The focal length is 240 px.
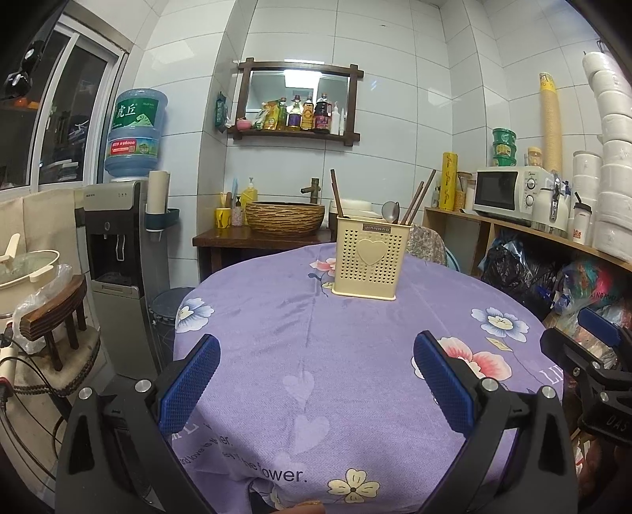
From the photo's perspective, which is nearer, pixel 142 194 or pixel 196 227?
pixel 142 194

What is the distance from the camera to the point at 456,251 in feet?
4.49

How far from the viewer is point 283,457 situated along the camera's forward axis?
0.15 metres

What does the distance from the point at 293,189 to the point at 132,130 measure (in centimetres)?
95.4

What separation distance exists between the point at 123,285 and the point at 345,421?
981 millimetres

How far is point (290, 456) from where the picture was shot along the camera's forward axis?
15.2 centimetres

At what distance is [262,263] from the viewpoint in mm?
634

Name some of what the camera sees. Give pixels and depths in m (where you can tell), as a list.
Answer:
- microwave (510, 192): 0.805 m
- woven basin (285, 218): 0.995 m
- wooden stool (55, 312)
- cream perforated utensil holder (368, 261): 0.456 m
- water dispenser (119, 253)
- round table (277, 336): 0.326 m

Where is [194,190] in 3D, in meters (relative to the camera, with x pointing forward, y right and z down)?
(0.946, -0.541, -0.333)

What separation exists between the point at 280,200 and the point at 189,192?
0.57 m

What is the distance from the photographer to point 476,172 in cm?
114.4

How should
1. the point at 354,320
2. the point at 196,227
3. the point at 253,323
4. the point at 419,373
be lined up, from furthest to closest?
the point at 196,227
the point at 354,320
the point at 253,323
the point at 419,373

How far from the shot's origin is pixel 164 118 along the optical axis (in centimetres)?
81.5

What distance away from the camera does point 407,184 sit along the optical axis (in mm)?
1418

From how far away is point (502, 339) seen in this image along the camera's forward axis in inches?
12.75

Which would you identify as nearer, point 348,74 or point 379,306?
point 379,306

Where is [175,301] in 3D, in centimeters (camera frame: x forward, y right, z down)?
(89.3, -59.8, 15.1)

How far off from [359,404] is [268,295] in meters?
0.28
